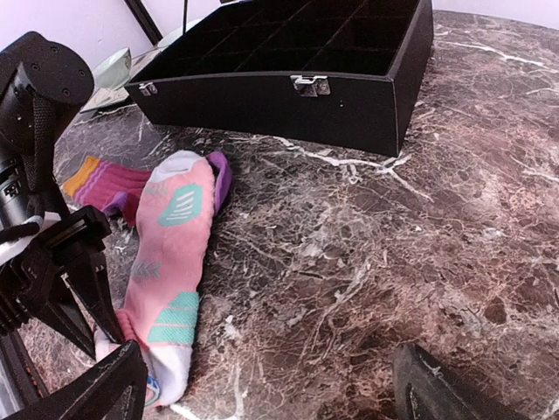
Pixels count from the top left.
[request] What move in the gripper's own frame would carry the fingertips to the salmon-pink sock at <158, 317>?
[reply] Measured from the fingertips in the end effector's frame, the salmon-pink sock at <158, 317> lies 8 cm left, 7 cm down and 9 cm forward.
